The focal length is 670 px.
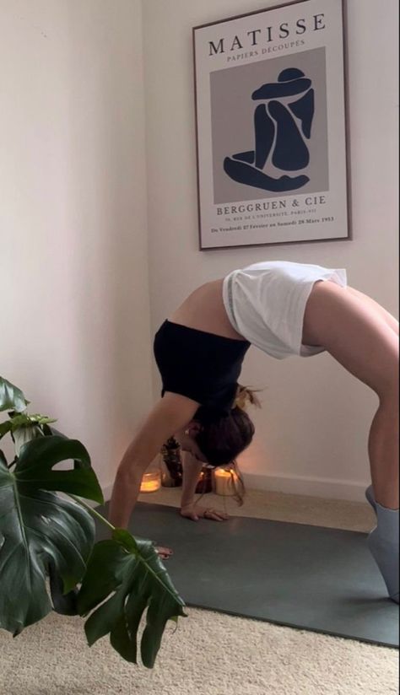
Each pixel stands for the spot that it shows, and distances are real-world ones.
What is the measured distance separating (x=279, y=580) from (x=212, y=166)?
78cm

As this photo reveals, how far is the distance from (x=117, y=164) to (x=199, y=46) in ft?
1.02

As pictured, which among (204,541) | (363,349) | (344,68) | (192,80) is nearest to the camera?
(363,349)

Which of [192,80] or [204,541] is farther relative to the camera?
[204,541]

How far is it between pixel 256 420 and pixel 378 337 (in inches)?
33.0

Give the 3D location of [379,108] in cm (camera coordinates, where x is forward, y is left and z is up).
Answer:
(56, -15, 20)

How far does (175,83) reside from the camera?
48.9 inches

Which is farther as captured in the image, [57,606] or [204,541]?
[204,541]

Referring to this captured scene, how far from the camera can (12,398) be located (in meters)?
1.21

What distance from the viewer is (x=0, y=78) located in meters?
1.55

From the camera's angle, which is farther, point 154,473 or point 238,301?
point 154,473

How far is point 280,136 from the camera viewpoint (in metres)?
1.03

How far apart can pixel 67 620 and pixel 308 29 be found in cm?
108

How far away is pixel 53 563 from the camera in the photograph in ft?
3.15

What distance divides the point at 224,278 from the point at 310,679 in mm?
613

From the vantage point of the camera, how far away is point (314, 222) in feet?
3.72

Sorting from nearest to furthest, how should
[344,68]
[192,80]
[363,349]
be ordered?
[363,349] < [344,68] < [192,80]

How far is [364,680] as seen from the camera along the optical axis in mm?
979

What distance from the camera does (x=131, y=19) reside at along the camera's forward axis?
134 centimetres

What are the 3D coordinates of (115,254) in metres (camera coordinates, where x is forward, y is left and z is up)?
(1.44, 0.18, 0.20)

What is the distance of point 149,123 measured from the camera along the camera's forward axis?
1299 millimetres

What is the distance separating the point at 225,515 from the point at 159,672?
0.62 meters

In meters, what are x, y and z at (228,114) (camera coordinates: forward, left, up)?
(1.09, -0.05, 0.38)
